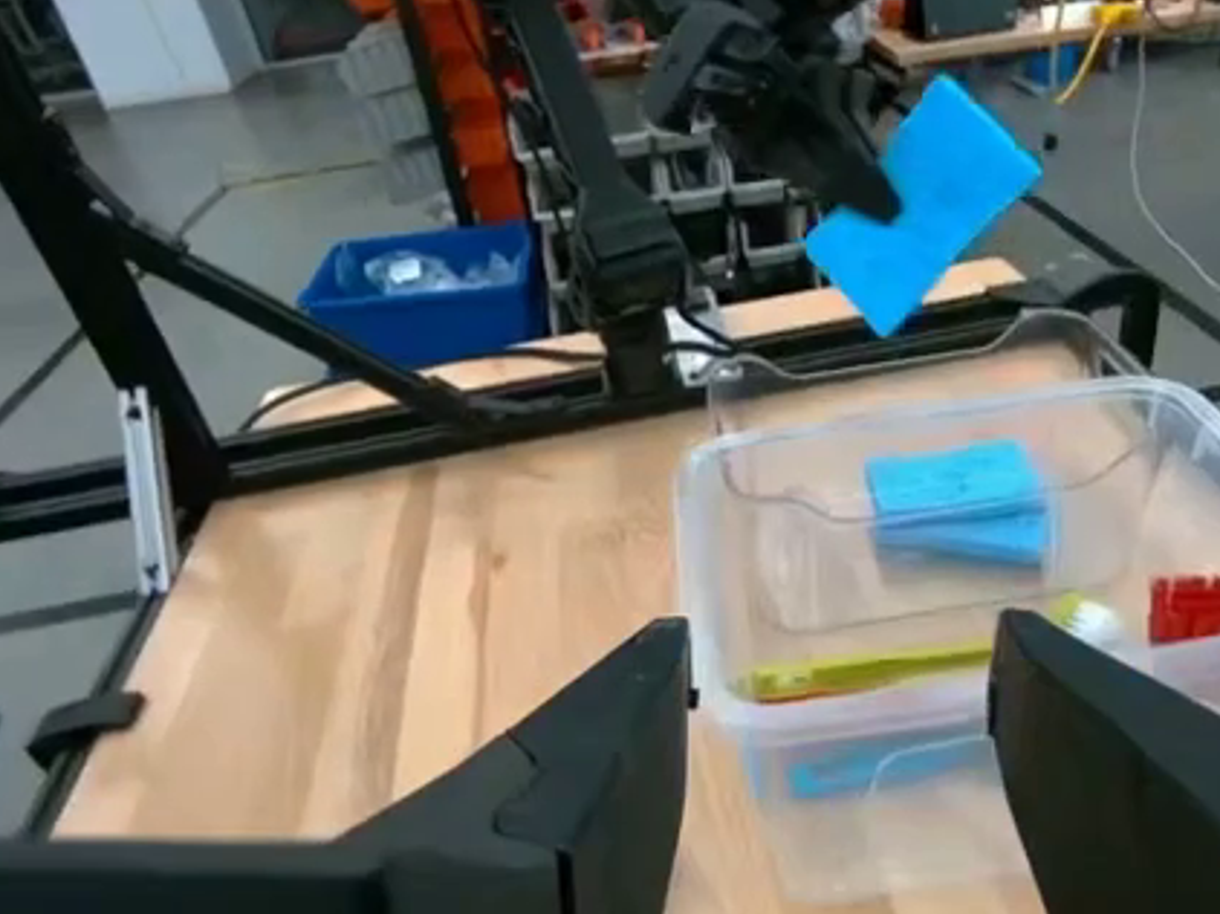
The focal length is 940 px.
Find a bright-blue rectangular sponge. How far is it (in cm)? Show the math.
Pixel: (958, 166)
Edges: (838, 286), (994, 120)
Size in the image = √((994 - 838)² + (286 - 120)²) = 228 px
Actual size ≈ 10.3 cm
Distance = focal length × actual size / size in the image = 940 × 10.3 / 228 = 42.5 cm
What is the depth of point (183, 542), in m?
0.702
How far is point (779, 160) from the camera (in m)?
0.444
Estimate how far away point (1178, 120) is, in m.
3.792
